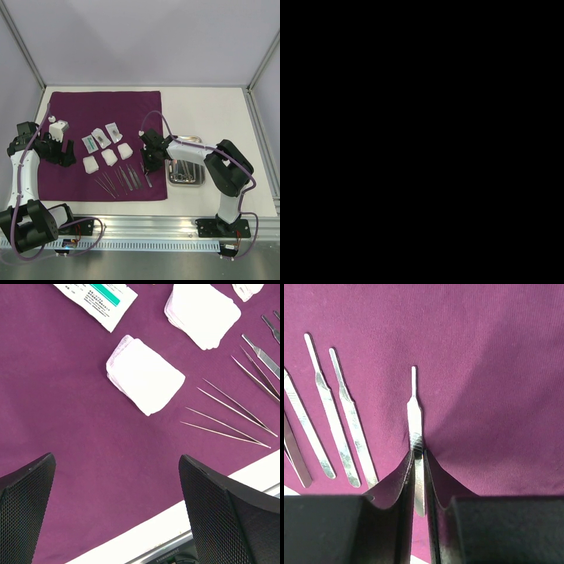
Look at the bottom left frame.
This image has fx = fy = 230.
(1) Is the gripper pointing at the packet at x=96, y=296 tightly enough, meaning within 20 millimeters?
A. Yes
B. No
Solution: B
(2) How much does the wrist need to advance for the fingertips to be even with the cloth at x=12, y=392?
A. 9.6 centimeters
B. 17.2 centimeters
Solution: A
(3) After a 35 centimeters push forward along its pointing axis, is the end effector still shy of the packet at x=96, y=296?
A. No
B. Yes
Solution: A
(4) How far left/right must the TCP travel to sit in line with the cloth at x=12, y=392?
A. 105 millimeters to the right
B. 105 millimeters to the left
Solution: B
